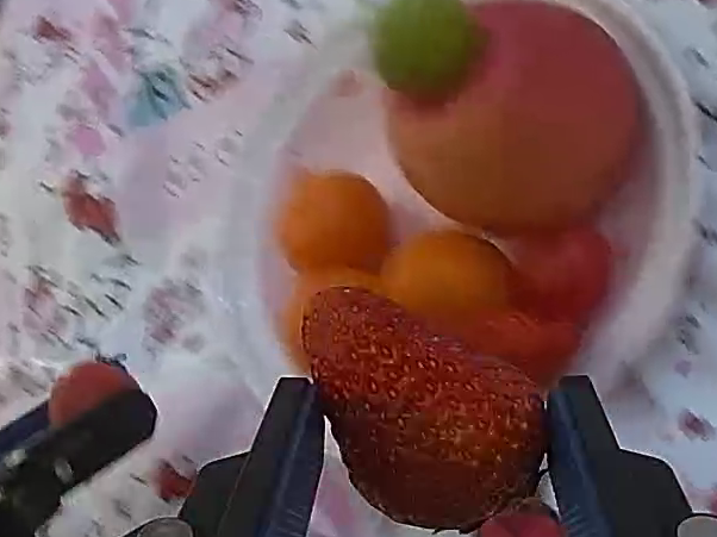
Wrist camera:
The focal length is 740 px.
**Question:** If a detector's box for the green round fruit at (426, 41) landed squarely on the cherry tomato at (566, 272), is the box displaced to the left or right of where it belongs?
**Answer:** right

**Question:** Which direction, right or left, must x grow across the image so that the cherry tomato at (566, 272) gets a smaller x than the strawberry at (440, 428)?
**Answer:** left

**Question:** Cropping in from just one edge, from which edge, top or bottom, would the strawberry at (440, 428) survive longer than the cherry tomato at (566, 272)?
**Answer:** top

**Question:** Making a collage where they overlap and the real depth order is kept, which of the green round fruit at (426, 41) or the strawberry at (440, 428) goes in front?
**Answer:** the strawberry

